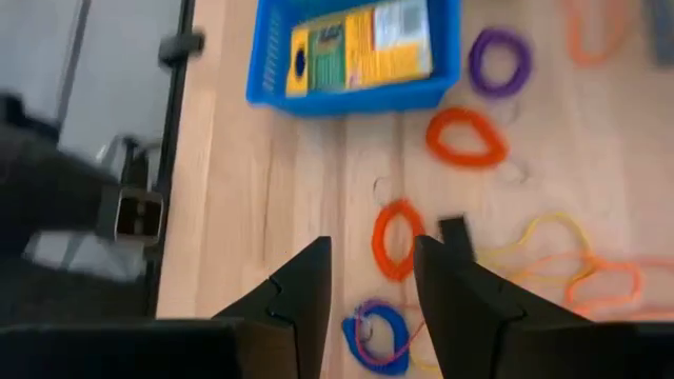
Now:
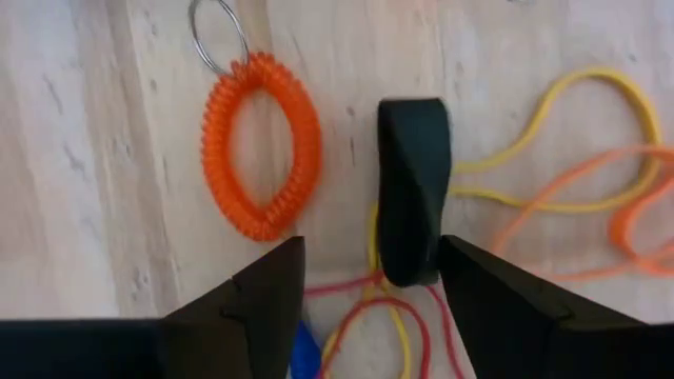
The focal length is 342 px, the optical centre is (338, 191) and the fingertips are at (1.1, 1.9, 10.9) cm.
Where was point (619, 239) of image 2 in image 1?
[568, 294]
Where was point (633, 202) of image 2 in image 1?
[576, 278]
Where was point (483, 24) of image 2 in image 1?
[501, 189]
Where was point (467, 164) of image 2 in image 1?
[488, 249]
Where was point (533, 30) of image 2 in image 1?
[526, 193]
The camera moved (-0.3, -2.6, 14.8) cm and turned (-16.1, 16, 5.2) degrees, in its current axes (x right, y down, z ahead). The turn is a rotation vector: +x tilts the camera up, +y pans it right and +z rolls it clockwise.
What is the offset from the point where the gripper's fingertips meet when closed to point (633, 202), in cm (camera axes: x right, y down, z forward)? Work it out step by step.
In image 1: (576, 278)
Lens distortion: small
Without the rotation = (576, 278) rotated by (16.1, -16, -5.2) degrees = (453, 160)
Parallax in x = 453 - 633 = -180 px
Pixels from centre = 453 - 338 = 115 px
Depth = (focal length * move right - pixels from centre * move ahead) / parallax = (342 * (-0.3) - 115 * 14.8) / (-180) = (-102.6 - 1702) / (-180) = -1804.6 / (-180) = 10.0 cm
Right of the camera ~ 8.8 cm
Down from the camera ~ 0.3 cm
From the fingertips = (right, down, depth) - fingertips = (8.8, 0.3, 10.0) - (1.1, 1.9, 10.9) = (7.7, -1.6, -0.9) cm
If I closed now, would that point be between the fingertips? no
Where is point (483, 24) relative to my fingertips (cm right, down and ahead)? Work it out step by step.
In image 1: (501, 189)
Lens distortion: small
Without the rotation = (501, 189) rotated by (16.1, -16, -5.2) degrees = (394, 84)
Parallax in x = 394 - 483 = -89 px
Pixels from centre = 394 - 338 = 56 px
Depth = (focal length * move right - pixels from centre * move ahead) / parallax = (342 * (-0.3) - 56 * 14.8) / (-89) = (-102.6 - 828.8) / (-89) = -931.4 / (-89) = 10.5 cm
Right of the camera = (x - centre x) * depth / focal length = (483 - 338) * 10.5 / 342 = 4.5 cm
Down from the camera = (y - centre y) * depth / focal length = (24 - 191) * 10.5 / 342 = -5.1 cm
From the fingertips = (right, down, depth) - fingertips = (4.5, -5.1, 10.5) - (1.1, 1.9, 10.9) = (3.4, -7.0, -0.4) cm
If I closed now, would that point be between the fingertips? no
